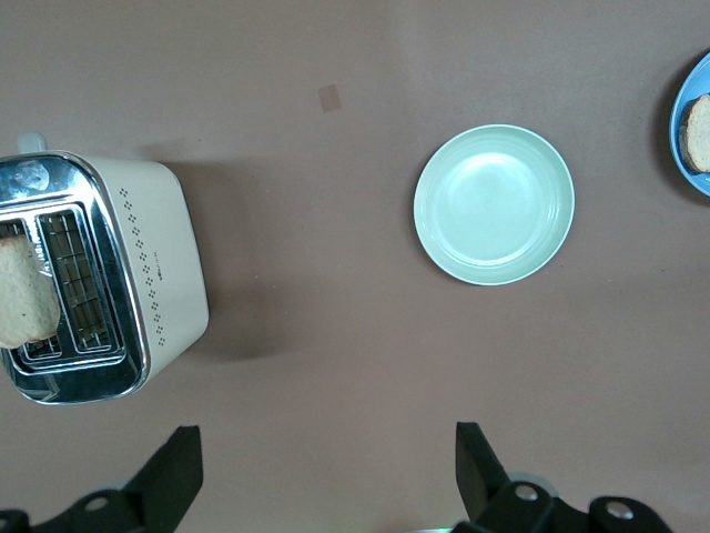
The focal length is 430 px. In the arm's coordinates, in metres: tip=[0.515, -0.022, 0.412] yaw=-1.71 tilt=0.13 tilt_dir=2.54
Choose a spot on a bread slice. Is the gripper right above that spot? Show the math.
Bread slice: pixel (28, 294)
Spot straight below the gripper: (369, 253)
Offset right in the image ≈ -0.323 m
Offset up in the image ≈ -0.005 m
Image right, in the arm's axes = (cos(yaw), sin(yaw)) = (cos(-1.71), sin(-1.71)) = (-0.139, -0.990)
Image up, in the arm's axes = (-sin(yaw), cos(yaw)) = (0.990, -0.139)
Move = offset right * image right + offset up * image up = -0.323 * (-0.139, -0.990) + (-0.005) * (0.990, -0.139) = (0.040, 0.320) m
Target = tip + move = (0.515, -0.022) + (0.040, 0.320) = (0.555, 0.298) m
Distance to move = sqrt(0.040^2 + 0.320^2) = 0.322 m
Lined up (within 0.02 m)? 0.322 >= 0.02, so no
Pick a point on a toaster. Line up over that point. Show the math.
Toaster: pixel (107, 227)
Spot straight below the gripper: (369, 253)
Offset right in the image ≈ -0.239 m
Offset up in the image ≈ 0.058 m
Image right, in the arm's axes = (cos(yaw), sin(yaw)) = (cos(-1.71), sin(-1.71)) = (-0.139, -0.990)
Image up, in the arm's axes = (-sin(yaw), cos(yaw)) = (0.990, -0.139)
Move = offset right * image right + offset up * image up = -0.239 * (-0.139, -0.990) + 0.058 * (0.990, -0.139) = (0.091, 0.229) m
Target = tip + move = (0.515, -0.022) + (0.091, 0.229) = (0.606, 0.207) m
Distance to move = sqrt(0.091^2 + 0.229^2) = 0.246 m
Lined up before moving (within 0.02 m)? 0.246 >= 0.02, so no
